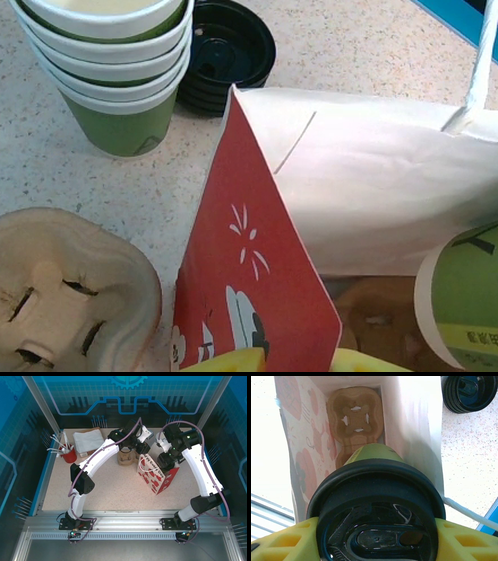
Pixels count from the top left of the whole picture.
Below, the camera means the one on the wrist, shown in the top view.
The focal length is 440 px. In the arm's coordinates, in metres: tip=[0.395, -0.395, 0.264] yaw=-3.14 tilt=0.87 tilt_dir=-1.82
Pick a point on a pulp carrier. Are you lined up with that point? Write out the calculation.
Pulp carrier: pixel (29, 322)
Where the gripper would land, going straight down: (294, 369)
Offset right in the image ≈ -0.104 m
Offset up in the image ≈ 0.025 m
Image right, in the arm's axes = (cos(yaw), sin(yaw)) = (cos(-3.14), sin(-3.14)) = (-1.000, -0.002)
Image up, in the arm's axes = (-sin(yaw), cos(yaw)) = (0.002, -1.000)
Move = offset right · image right + offset up · image up = -0.104 · (-1.000, -0.002) + 0.025 · (0.002, -1.000) = (0.104, -0.025) m
Target = tip + move = (0.395, -0.395) + (0.104, -0.025) = (0.499, -0.420) m
Distance to move = √(0.104² + (-0.025)²) = 0.107 m
Lined up (within 0.02 m)? 0.107 ≥ 0.02, so no
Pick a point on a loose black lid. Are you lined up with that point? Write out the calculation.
Loose black lid: pixel (227, 52)
Where the gripper would land, going straight down: (294, 369)
Offset right in the image ≈ -0.001 m
Offset up in the image ≈ 0.247 m
Image right, in the arm's axes = (cos(yaw), sin(yaw)) = (cos(-3.14), sin(-3.14)) = (-1.000, -0.002)
Image up, in the arm's axes = (-sin(yaw), cos(yaw)) = (0.002, -1.000)
Move = offset right · image right + offset up · image up = -0.001 · (-1.000, -0.002) + 0.247 · (0.002, -1.000) = (0.001, -0.247) m
Target = tip + move = (0.395, -0.395) + (0.001, -0.247) = (0.396, -0.642) m
Distance to move = √(0.001² + (-0.247)²) = 0.247 m
Lined up (within 0.02 m)? 0.247 ≥ 0.02, so no
